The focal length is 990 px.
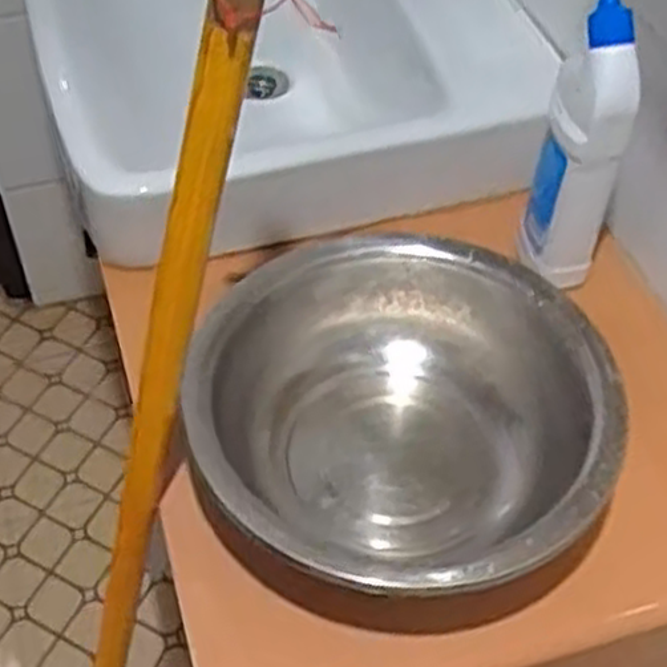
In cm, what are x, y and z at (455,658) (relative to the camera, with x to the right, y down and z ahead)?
(7.9, 21.1, 65.3)

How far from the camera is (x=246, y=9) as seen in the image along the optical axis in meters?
0.468

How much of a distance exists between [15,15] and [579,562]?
41.83 inches

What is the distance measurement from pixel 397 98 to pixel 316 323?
0.428 metres

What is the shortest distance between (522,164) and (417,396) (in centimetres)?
24.4

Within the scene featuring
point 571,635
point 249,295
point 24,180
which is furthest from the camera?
point 24,180

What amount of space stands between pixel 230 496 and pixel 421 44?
65.0 cm

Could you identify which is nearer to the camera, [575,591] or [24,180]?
[575,591]

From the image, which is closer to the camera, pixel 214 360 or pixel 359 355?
pixel 214 360

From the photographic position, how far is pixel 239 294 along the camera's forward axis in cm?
73.9

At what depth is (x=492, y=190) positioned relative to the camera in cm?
89.6

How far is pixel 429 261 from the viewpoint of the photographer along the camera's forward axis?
0.762m

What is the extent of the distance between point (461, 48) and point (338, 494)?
551 mm

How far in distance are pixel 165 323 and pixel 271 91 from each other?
1.965ft

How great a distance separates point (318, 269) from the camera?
75.8 cm

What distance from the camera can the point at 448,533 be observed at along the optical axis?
71.1 centimetres

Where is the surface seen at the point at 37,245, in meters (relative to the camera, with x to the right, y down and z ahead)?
(-0.497, -0.149, 1.626)

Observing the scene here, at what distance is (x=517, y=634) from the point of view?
2.173 feet

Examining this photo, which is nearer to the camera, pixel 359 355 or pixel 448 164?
pixel 359 355

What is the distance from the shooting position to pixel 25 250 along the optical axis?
5.361ft

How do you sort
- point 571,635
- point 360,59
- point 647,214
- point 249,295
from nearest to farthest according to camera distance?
point 571,635, point 249,295, point 647,214, point 360,59

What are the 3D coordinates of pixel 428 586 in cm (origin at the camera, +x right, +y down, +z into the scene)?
(5.5, 14.8, 58.5)

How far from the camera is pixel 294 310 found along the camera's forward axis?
760 millimetres
